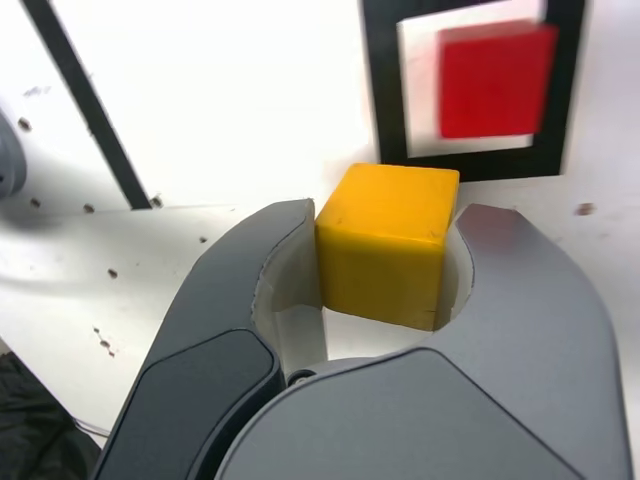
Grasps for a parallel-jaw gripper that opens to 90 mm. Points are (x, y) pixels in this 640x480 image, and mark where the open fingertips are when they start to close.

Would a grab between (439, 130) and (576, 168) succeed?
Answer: No

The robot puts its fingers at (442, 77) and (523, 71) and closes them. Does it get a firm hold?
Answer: No

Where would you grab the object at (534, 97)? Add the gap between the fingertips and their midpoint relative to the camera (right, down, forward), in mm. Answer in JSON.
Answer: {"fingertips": [[412, 80], [557, 67]], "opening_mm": 63, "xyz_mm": [76, -77, 180]}

